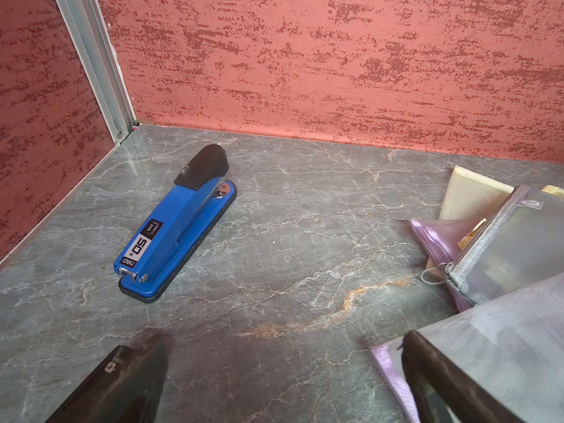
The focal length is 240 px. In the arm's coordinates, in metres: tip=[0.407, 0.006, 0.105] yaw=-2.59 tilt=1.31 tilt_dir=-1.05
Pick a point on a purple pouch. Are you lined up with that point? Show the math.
Purple pouch: pixel (439, 234)
Spot straight below the gripper: (271, 403)
Error right in the image ≈ 0.169 m
Error up in the image ≈ 0.130 m
Image right, in the arm's axes = (cos(yaw), sin(yaw)) = (cos(-2.59), sin(-2.59)) = (-0.852, -0.524)
Image up, in the arm's axes = (-sin(yaw), cos(yaw)) = (0.524, -0.852)
Move = error right · image right + error up · image up = 0.169 · (-0.852, -0.524) + 0.130 · (0.524, -0.852) = (-0.076, -0.199) m
New position = tip + move = (0.407, 0.006) + (-0.076, -0.199) = (0.331, -0.193) m
Distance to move = √((-0.076)² + (-0.199)²) = 0.213 m
Lined up (within 0.02 m)? 0.213 ≥ 0.02, so no
